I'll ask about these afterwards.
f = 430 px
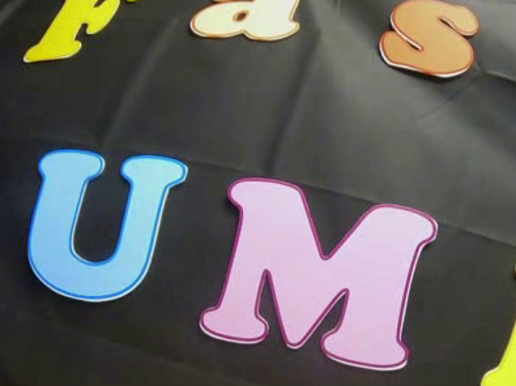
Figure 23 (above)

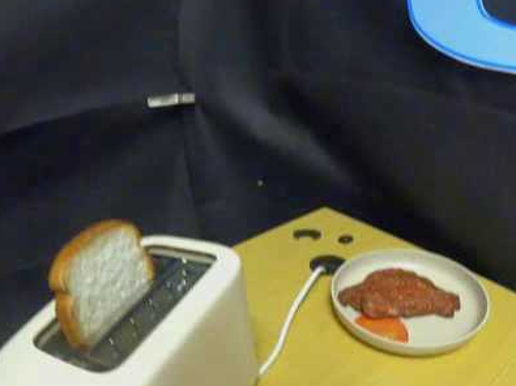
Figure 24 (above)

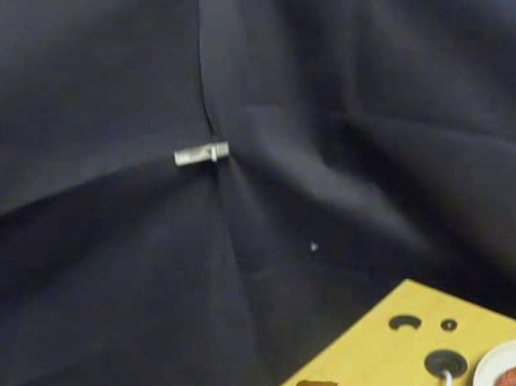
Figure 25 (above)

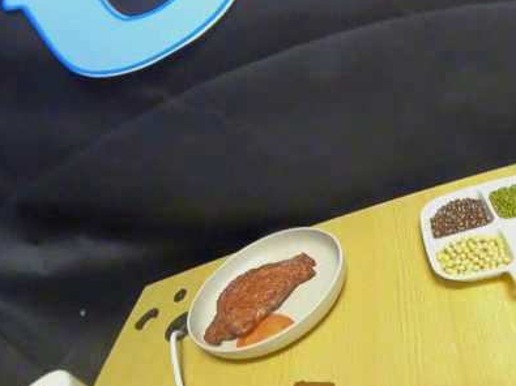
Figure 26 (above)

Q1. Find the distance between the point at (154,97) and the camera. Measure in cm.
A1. 57.7 cm

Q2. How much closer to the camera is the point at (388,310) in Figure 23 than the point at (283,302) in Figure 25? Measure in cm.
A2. 20.1 cm

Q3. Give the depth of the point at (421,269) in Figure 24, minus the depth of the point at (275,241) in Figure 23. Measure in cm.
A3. -14.7 cm

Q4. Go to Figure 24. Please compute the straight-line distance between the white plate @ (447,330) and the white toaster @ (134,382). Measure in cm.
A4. 38.5 cm

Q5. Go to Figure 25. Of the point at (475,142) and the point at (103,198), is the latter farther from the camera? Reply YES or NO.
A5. YES

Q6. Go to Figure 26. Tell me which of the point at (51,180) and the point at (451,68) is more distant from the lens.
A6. The point at (51,180)

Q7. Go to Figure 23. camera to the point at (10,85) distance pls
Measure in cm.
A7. 95.9 cm

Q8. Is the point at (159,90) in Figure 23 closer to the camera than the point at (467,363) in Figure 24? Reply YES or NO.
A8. NO

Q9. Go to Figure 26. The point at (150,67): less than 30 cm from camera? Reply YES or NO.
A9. NO

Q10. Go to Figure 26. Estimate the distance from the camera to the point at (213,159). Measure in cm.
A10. 61.5 cm

